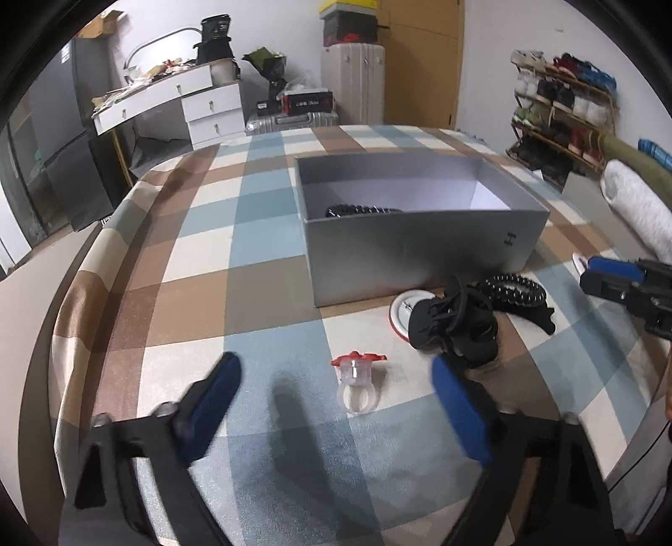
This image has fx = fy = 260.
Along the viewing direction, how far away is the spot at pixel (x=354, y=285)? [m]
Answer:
0.157
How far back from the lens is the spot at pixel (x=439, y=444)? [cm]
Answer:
10.6
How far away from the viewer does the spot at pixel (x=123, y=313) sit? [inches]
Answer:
6.3
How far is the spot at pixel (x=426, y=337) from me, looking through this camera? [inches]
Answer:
5.1
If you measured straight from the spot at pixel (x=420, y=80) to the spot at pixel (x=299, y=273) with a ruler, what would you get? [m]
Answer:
2.240
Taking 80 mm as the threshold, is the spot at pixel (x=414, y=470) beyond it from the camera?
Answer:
Yes.
